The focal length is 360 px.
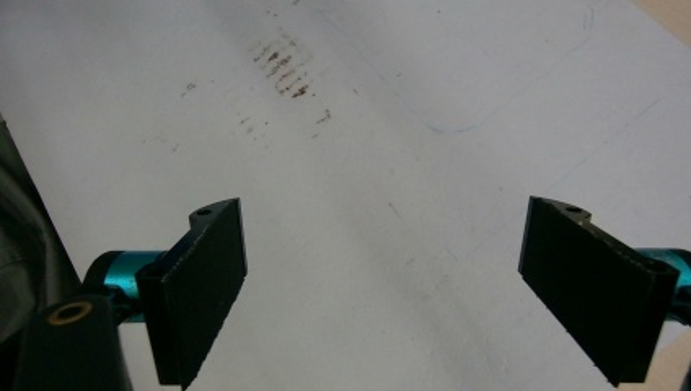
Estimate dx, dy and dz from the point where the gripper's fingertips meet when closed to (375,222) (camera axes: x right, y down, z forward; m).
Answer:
(0.015, 0.015, 0.161)

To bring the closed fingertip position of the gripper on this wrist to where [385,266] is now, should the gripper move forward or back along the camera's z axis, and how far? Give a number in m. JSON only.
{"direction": "forward", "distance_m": 0.152}

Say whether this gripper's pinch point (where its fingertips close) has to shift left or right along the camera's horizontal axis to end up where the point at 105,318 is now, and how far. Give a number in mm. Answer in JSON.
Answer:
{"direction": "left", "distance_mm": 48}

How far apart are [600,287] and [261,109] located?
0.921ft

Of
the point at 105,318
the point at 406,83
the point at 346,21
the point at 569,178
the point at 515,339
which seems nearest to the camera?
the point at 105,318

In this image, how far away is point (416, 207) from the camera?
0.893 feet

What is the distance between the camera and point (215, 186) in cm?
29.5

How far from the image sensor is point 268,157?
0.970 ft

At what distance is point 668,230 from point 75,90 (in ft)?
1.671

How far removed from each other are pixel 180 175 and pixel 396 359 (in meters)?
0.227

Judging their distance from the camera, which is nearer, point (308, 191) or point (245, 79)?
point (308, 191)

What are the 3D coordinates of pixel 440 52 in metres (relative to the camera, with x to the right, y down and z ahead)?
(0.082, -0.121, 0.301)

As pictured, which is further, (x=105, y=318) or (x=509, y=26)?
(x=509, y=26)

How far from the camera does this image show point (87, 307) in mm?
60

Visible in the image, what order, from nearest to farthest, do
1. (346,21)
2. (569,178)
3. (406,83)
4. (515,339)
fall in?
(515,339) < (569,178) < (406,83) < (346,21)

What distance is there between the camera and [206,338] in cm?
7.7

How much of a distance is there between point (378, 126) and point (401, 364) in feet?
0.594

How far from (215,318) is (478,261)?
0.218 meters

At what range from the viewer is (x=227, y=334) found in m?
0.266

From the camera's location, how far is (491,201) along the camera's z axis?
267 millimetres

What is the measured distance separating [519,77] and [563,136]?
0.059m

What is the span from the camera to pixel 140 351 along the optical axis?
270mm

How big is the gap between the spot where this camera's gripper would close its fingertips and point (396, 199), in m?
0.166

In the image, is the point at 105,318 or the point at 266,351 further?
the point at 266,351

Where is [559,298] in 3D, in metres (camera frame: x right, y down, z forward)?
(0.053, 0.026, 0.087)

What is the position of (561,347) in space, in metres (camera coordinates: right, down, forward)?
(0.147, 0.104, 0.239)

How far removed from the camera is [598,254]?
0.243 ft
